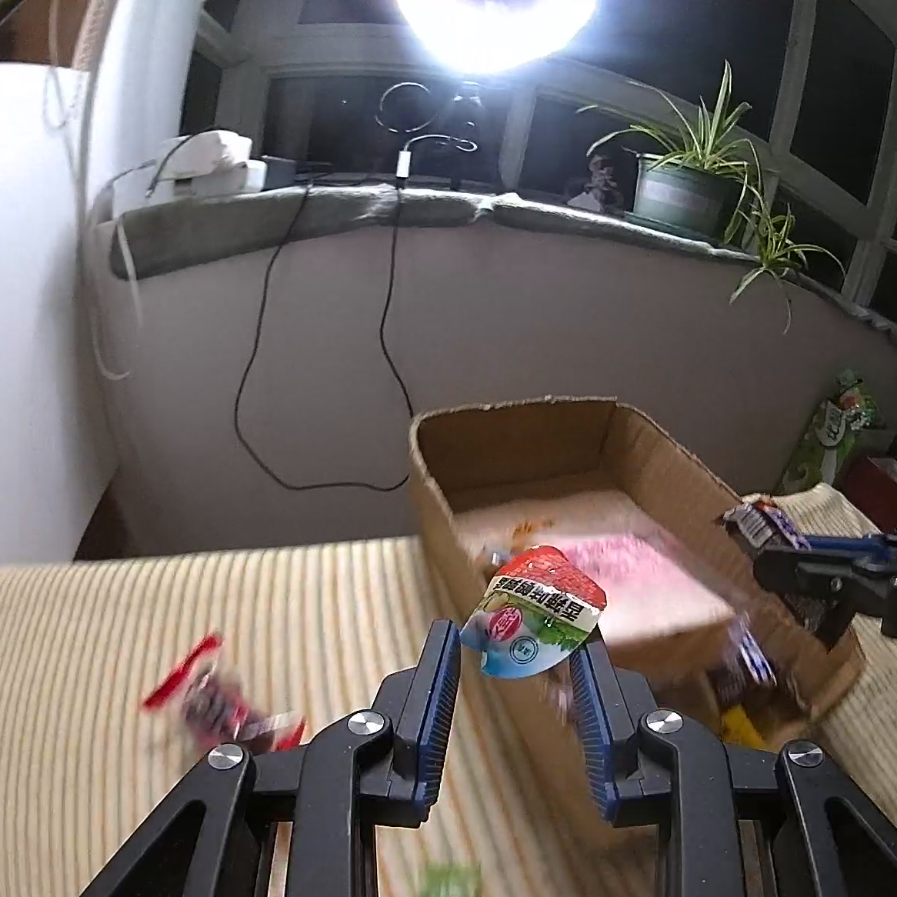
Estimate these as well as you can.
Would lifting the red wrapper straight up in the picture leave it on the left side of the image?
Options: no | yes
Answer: yes
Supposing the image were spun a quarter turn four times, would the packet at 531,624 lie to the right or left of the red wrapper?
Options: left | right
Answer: right
